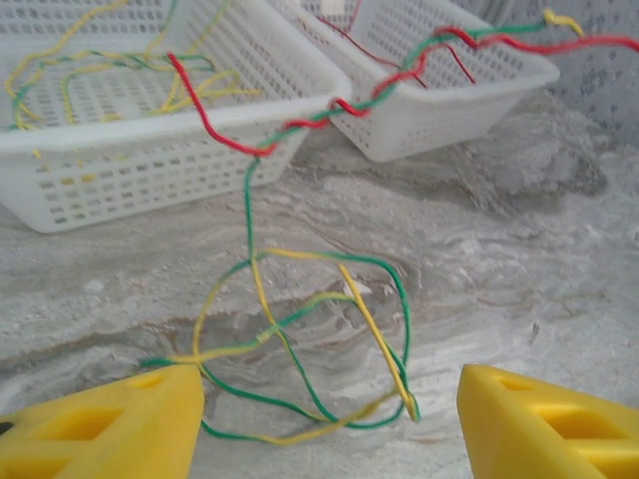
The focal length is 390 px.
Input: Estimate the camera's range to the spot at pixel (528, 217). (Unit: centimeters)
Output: 41.4cm
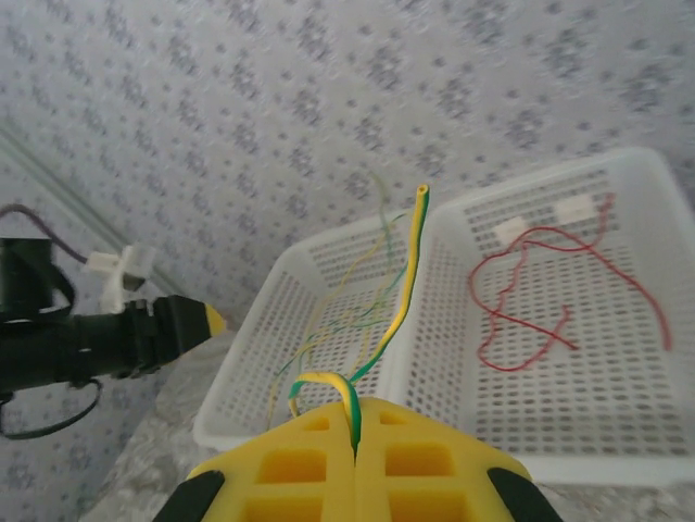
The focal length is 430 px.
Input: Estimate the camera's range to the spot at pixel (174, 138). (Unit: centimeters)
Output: 64.4cm
